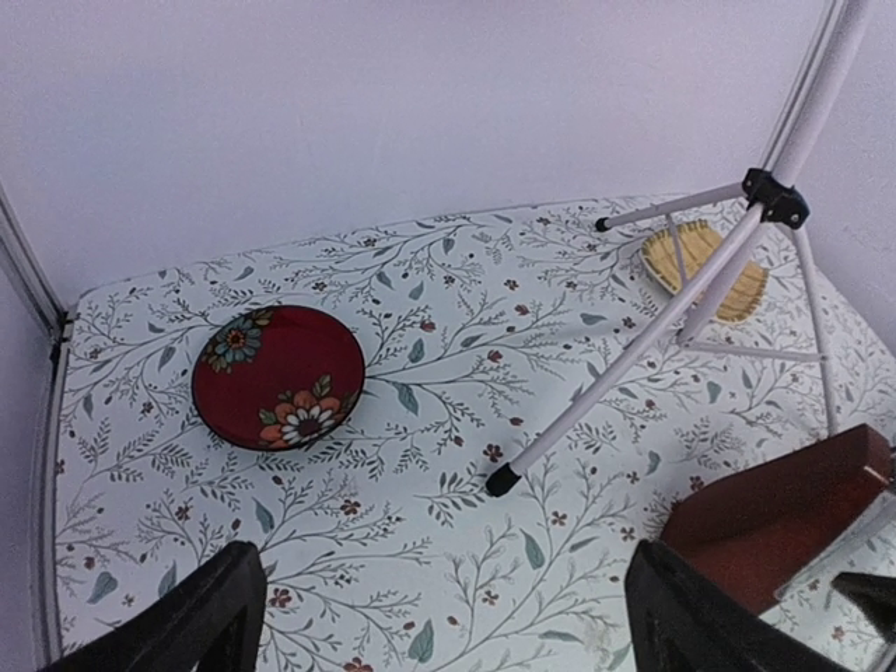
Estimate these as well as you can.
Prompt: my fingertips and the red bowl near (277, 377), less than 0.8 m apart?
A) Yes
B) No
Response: A) Yes

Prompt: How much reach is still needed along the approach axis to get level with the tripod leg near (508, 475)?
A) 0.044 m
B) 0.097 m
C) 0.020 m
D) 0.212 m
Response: D) 0.212 m

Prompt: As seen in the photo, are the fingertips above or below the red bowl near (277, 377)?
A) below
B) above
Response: A) below

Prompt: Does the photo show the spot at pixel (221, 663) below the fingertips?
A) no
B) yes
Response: B) yes

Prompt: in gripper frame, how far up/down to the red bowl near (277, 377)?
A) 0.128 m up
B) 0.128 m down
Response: B) 0.128 m down

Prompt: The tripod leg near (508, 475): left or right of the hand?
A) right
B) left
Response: A) right

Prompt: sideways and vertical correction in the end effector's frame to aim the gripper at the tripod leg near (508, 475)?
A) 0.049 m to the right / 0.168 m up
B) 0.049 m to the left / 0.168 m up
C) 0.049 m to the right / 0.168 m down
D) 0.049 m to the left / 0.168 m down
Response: C) 0.049 m to the right / 0.168 m down

